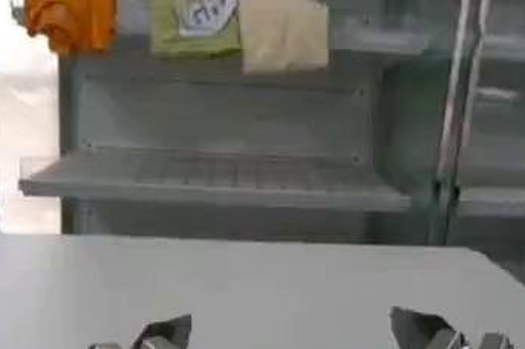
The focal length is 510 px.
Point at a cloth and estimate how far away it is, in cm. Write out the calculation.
Pixel: (71, 3)
Edge pixels: (26, 15), (115, 15)
Apparent size = 115 - 26 = 89 px
Actual size ≈ 18.1 cm
Distance from the camera = focal length · actual size / apparent size = 510 · 18.1 / 89 = 103.7 cm
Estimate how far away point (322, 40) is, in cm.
109.7
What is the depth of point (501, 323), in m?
0.468
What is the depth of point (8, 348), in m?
0.375
